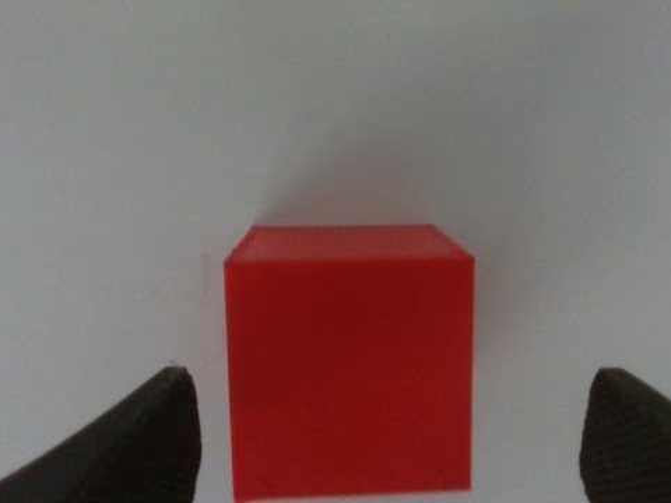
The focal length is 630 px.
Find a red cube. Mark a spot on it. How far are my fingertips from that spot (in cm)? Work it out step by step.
Where the fingertips would meet: at (386, 425), depth ≈ 11.9 cm
Red cube: at (350, 359), depth ≈ 12.1 cm
Ahead = object depth - fingertip depth = 12.1 - 11.9 = 0.2 cm
Right of the fingertips ≈ -0.7 cm
Down from the fingertips ≈ -1.2 cm
Total distance = √(ahead² + right² + down²) = √(0.2² + (-0.7)² + (-1.2)²) = 1.4 cm
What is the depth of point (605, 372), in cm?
11.4
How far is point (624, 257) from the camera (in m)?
0.17
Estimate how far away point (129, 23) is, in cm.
15.6
